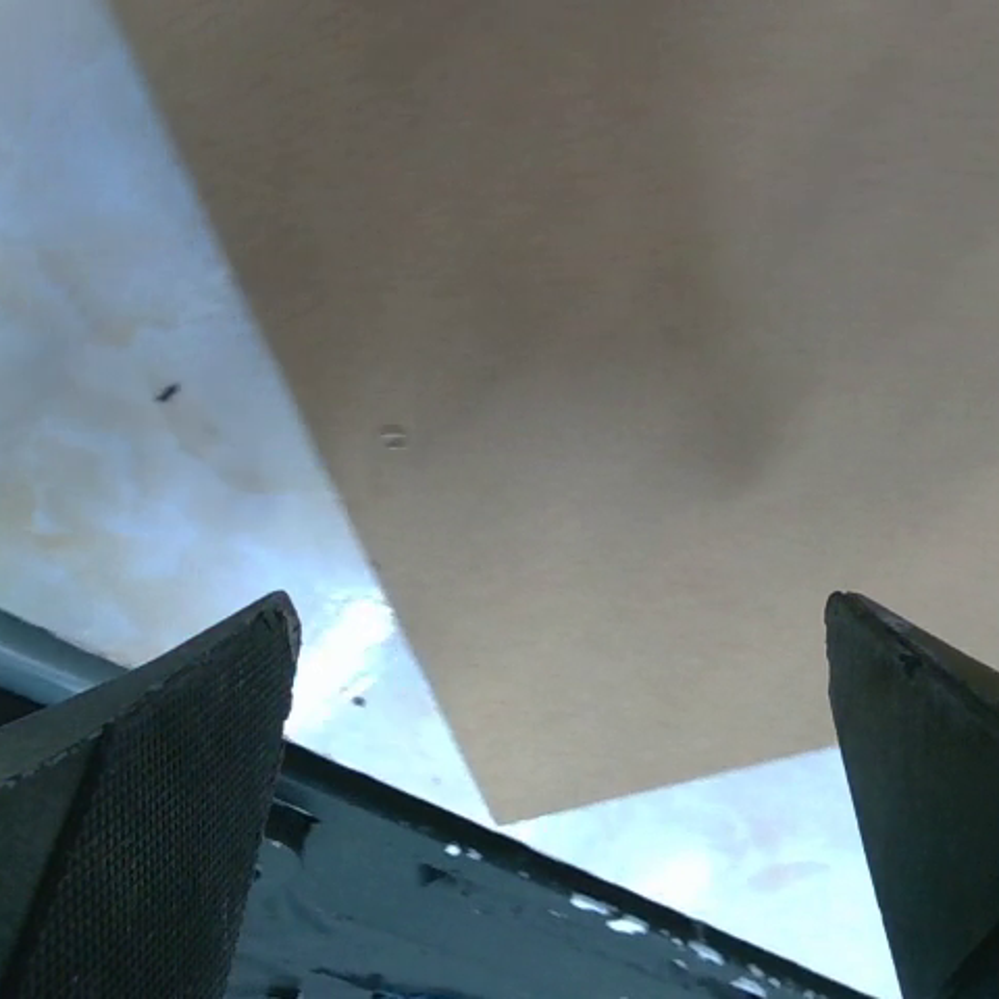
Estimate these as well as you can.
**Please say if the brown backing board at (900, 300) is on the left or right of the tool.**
Going by the photo, right.

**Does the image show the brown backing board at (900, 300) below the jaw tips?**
No.

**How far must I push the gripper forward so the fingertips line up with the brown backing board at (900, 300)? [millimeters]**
About 41 mm, forward only.

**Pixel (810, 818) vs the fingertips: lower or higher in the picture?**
Pixel (810, 818) is lower in the picture.

